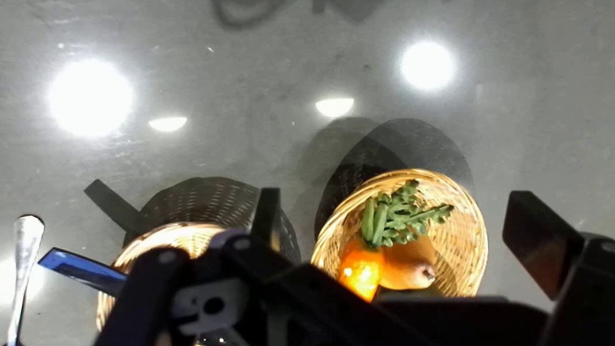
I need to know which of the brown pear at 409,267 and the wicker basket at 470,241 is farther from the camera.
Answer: the wicker basket
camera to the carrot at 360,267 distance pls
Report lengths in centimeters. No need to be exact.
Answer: around 35 centimeters
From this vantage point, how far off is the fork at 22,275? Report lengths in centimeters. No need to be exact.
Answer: around 37 centimeters
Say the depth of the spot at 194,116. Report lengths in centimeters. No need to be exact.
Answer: around 35 centimeters
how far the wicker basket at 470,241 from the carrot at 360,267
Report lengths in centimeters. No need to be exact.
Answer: around 12 centimeters
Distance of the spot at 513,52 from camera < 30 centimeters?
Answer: no
